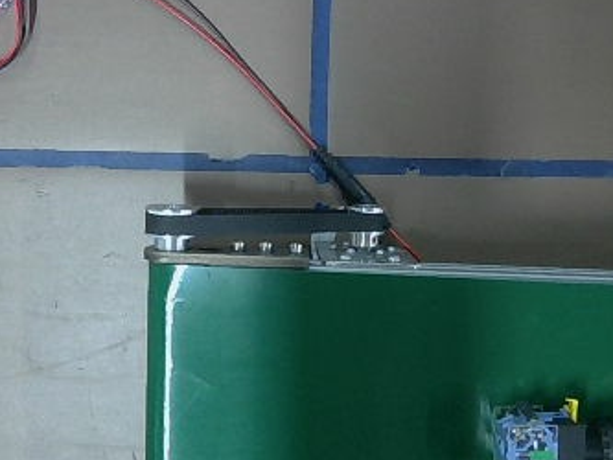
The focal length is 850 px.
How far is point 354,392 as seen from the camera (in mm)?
430

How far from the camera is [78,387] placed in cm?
49.9

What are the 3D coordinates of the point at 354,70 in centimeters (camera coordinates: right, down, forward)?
(2.6, -8.9, 47.7)

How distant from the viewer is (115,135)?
477 millimetres

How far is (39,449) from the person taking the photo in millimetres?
504

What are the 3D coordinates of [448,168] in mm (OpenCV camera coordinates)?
(80, -35, 488)

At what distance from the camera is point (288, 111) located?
47.8 centimetres

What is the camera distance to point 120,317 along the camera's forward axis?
1.619 ft

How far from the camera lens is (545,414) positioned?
42.9cm

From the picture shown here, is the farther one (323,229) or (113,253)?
(113,253)

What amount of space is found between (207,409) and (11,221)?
6.37 inches

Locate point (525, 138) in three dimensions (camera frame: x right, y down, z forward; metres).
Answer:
(0.123, -0.051, 0.488)

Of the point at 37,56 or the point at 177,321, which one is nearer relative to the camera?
the point at 177,321

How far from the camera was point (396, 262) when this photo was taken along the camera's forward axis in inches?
16.85

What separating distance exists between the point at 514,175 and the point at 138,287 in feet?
0.73

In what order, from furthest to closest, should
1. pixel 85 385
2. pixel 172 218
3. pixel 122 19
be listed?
1. pixel 85 385
2. pixel 122 19
3. pixel 172 218

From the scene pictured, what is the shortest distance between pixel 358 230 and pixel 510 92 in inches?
4.79

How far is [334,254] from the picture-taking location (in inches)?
17.24

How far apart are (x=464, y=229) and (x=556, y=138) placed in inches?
2.81

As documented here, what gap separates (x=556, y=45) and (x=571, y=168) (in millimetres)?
69

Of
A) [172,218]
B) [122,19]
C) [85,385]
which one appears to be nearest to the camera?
[172,218]

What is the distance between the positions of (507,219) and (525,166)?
3.2 cm

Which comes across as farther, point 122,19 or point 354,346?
point 122,19
